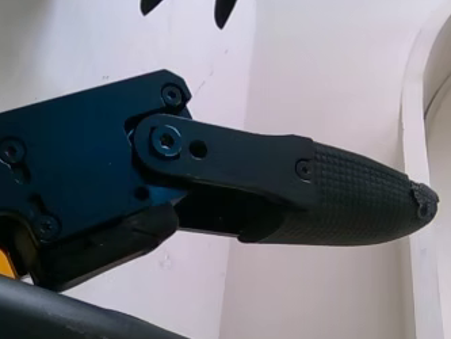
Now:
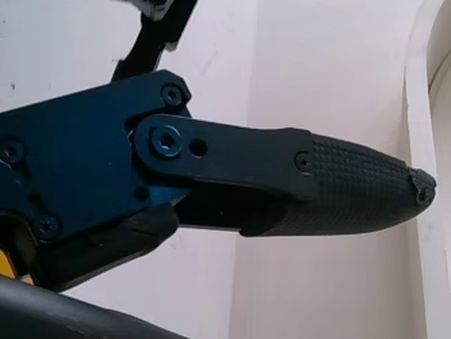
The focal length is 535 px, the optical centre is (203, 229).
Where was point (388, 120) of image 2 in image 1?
[383, 141]
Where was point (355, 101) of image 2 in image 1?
[352, 123]
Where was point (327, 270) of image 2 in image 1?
[319, 291]
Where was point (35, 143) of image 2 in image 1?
on the gripper
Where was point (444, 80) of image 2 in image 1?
[441, 106]
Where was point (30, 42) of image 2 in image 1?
[16, 56]
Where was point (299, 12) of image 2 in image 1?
[299, 34]
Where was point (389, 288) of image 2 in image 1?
[381, 310]
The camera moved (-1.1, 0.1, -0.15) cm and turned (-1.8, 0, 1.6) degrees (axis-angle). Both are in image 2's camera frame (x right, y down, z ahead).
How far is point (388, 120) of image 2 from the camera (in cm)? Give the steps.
Same point in image 1: (383, 141)
Lens distortion: small
With the camera's turn undone = (383, 141) rotated by (1.8, 0, -1.6) degrees = (381, 119)
Disparity in x = 381 - 388 = -7 px, too small to triangulate
Depth by eye ~ 101.5 cm
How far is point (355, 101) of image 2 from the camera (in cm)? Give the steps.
Same point in image 1: (352, 123)
Lens distortion: small
With the camera's turn undone = (352, 123) rotated by (1.8, 0, -1.6) degrees = (350, 101)
Disparity in x = 350 - 355 = -5 px, too small to triangulate
Depth by eye ~ 105.1 cm
